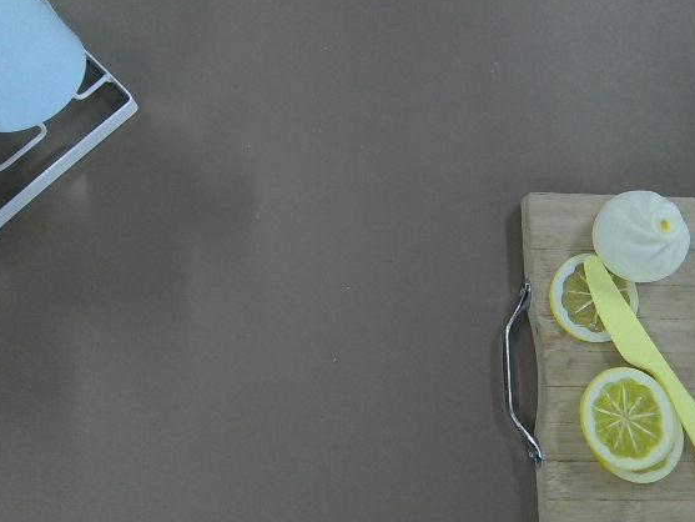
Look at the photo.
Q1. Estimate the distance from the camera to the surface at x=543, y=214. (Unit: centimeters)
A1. 39.1

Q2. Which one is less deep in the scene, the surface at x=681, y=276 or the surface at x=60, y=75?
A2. surface at x=60, y=75

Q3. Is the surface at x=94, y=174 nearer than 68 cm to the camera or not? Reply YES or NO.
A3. YES

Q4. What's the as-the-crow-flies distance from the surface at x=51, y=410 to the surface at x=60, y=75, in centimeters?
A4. 20.2

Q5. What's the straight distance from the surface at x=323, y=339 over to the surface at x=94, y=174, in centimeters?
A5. 19.4

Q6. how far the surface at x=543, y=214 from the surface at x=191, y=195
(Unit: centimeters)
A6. 24.0

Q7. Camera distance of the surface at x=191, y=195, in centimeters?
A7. 39.8

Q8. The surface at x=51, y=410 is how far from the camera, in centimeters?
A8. 36.3

